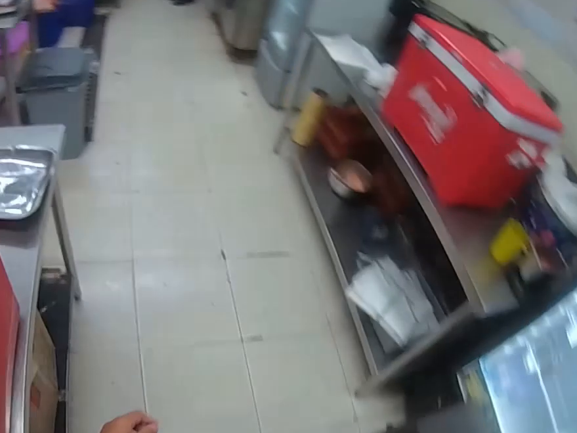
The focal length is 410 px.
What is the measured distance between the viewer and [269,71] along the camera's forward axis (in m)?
2.544

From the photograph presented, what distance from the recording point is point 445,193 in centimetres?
113.9

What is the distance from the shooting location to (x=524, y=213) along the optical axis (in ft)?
3.691

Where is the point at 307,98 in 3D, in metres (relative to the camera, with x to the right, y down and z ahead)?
(0.110, -0.612, 2.058)

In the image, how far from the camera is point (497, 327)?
47.32 inches

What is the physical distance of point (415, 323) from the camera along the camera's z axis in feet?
4.495

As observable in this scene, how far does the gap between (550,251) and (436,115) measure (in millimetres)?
529

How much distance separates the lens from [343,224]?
1.825 m

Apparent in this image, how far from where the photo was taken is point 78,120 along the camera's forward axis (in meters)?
1.764

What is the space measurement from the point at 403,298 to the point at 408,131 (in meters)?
0.604

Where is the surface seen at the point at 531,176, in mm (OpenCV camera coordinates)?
(755, -148, 1088)

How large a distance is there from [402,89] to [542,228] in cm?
63.2

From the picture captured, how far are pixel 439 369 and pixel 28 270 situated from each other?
1.292m

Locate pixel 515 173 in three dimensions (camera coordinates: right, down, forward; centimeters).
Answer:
(68.7, -14.7, 107.8)

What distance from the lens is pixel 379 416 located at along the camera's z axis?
1472 millimetres

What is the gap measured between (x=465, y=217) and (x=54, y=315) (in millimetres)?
1344

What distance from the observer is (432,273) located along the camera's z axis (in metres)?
1.553

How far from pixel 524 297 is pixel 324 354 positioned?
83.6 cm
